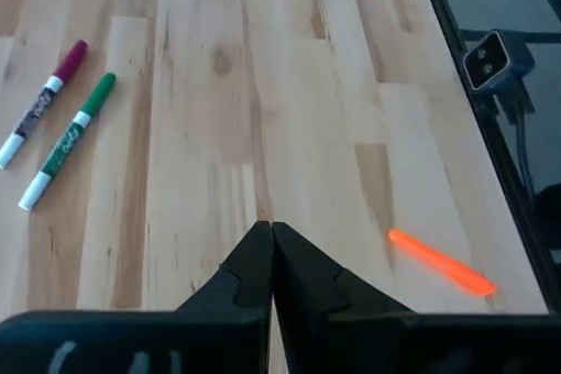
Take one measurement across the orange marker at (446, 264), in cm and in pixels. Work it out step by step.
Actual span: about 8.9 cm
Opposite edges: (391, 230), (491, 293)
Span in the image = sqrt((491 - 391)^2 + (293 - 230)^2) = 118 px
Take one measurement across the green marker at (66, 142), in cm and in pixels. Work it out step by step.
Actual span: about 13.7 cm
Opposite edges: (22, 208), (113, 74)
Span in the image = sqrt((113 - 22)^2 + (208 - 74)^2) = 162 px
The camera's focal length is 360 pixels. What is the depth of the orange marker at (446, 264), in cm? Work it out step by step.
Distance = focal length * actual span / span in the image = 360 * 8.9 / 118 = 27.2 cm
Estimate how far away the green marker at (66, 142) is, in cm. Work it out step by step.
Distance = focal length * actual span / span in the image = 360 * 13.7 / 162 = 30.4 cm
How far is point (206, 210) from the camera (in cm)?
28.4
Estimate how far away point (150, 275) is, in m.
0.26
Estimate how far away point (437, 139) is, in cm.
33.7
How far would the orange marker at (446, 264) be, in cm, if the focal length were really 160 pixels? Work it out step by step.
Distance = focal length * actual span / span in the image = 160 * 8.9 / 118 = 12.1 cm
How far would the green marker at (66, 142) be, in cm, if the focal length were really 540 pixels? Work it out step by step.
Distance = focal length * actual span / span in the image = 540 * 13.7 / 162 = 45.7 cm
